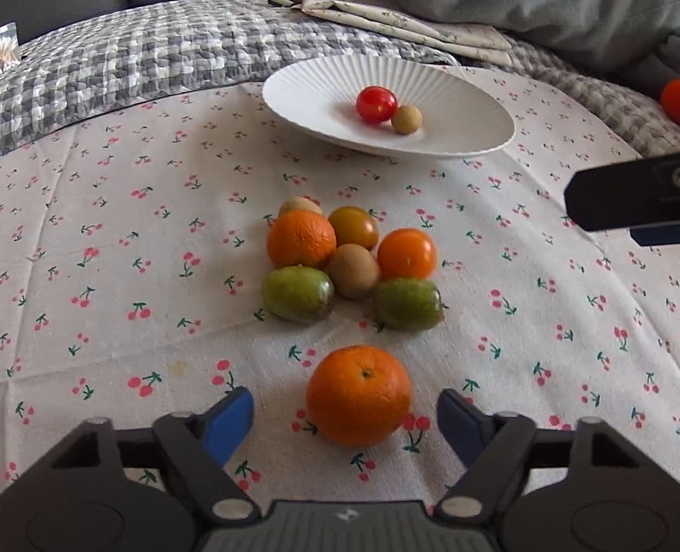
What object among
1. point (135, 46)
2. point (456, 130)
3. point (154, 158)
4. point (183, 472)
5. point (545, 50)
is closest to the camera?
point (183, 472)

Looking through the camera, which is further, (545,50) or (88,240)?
(545,50)

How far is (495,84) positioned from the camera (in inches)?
17.07

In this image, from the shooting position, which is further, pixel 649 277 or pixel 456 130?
pixel 456 130

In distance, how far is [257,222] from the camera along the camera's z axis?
9.59 inches

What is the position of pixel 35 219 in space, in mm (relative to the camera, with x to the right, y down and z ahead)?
(-246, -50, 241)

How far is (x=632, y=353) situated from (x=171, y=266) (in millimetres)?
292

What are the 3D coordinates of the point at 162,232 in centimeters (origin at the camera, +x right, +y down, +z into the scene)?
(-11.7, -3.0, 23.6)

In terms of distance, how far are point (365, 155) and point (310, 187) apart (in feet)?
0.213

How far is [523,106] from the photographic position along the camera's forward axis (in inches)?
16.27

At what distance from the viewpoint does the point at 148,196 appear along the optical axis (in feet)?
0.853

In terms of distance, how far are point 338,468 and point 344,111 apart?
302 mm

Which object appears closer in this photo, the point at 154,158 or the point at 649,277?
the point at 649,277

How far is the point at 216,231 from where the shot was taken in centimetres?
23.6

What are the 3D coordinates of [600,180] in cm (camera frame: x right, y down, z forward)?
(7.9, -3.1, 9.7)

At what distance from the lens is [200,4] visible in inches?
23.57

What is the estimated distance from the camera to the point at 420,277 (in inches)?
7.94

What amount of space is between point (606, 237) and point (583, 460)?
269 millimetres

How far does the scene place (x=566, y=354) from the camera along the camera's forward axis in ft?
0.623

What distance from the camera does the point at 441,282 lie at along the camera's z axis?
0.721 feet

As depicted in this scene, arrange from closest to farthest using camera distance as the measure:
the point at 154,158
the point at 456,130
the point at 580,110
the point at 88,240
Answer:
1. the point at 88,240
2. the point at 154,158
3. the point at 456,130
4. the point at 580,110

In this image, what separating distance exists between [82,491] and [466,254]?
0.758 ft

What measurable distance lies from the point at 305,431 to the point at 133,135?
31.9 cm
